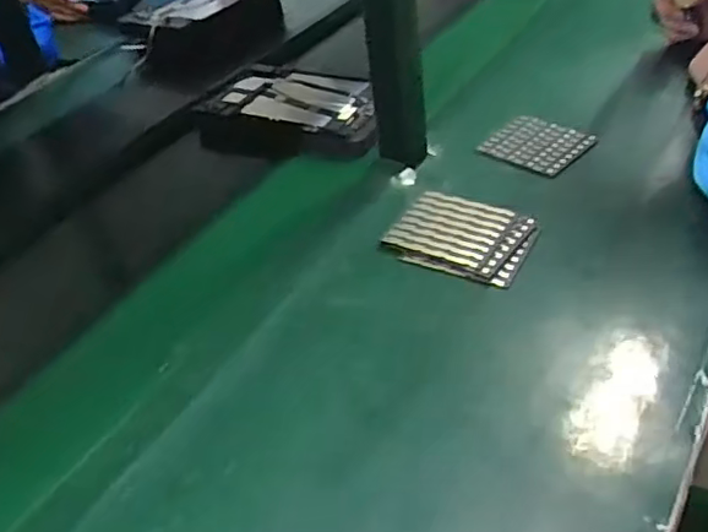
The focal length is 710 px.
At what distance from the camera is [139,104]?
1.070 metres

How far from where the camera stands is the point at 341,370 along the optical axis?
56.1 centimetres

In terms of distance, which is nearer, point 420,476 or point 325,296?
point 420,476

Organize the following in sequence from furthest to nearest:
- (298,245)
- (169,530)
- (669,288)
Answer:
1. (298,245)
2. (669,288)
3. (169,530)

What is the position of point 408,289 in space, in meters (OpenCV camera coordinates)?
(0.048, 0.021, 0.627)

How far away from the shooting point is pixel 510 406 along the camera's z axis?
51.3 cm

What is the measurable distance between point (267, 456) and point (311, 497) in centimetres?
4.9

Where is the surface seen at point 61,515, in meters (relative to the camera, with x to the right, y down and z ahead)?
(-0.206, 0.176, 0.498)

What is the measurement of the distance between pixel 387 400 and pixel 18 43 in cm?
86.5

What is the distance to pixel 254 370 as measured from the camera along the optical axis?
575mm

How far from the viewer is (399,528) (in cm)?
45.9

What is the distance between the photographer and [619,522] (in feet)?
1.430

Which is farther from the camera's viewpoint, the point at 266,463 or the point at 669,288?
the point at 669,288

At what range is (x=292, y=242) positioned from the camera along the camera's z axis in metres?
0.688

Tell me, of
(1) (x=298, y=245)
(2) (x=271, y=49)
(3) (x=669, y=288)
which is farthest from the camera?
(2) (x=271, y=49)

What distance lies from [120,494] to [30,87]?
77.8 centimetres

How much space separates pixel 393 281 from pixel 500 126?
294 millimetres

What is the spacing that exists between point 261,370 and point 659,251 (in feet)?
1.158

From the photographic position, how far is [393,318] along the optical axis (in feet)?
1.972

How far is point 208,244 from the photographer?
698mm

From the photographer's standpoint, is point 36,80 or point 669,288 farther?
point 36,80

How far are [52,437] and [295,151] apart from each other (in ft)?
1.360

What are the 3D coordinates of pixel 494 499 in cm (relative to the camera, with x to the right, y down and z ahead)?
(9.3, 15.4, 46.6)
